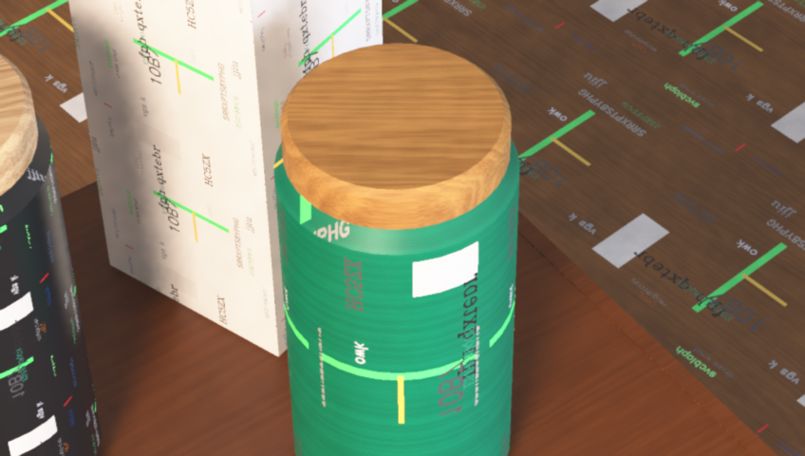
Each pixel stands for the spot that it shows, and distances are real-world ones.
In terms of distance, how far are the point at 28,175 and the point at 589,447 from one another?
0.210 m

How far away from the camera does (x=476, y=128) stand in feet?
1.933

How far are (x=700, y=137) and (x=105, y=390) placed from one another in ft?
2.780

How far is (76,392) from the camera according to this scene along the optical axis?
655mm

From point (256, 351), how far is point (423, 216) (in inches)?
6.47

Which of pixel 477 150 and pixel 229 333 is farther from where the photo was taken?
pixel 229 333

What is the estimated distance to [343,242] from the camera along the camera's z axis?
58.6 centimetres

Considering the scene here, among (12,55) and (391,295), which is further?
(12,55)

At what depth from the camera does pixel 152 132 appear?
0.687 metres

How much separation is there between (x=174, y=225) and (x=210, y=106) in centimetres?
6.7

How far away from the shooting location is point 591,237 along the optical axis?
1430 millimetres

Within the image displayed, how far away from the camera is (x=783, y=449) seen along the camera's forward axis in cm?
130.3

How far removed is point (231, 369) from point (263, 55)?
5.21 inches

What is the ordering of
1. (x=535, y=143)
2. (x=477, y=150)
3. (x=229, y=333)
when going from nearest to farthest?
(x=477, y=150), (x=229, y=333), (x=535, y=143)

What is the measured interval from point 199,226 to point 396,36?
2.907 feet

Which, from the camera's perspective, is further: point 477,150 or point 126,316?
point 126,316

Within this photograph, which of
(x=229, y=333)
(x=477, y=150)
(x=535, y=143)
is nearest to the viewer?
(x=477, y=150)

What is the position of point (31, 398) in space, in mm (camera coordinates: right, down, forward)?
(-109, 50, 634)

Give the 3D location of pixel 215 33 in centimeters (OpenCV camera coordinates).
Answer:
(-5.5, -5.7, 63.5)

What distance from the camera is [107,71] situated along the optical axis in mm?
682

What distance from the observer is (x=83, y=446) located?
0.671 metres

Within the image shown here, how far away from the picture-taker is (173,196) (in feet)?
2.306

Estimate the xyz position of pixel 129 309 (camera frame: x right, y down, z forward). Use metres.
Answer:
(-0.094, 0.028, 0.741)
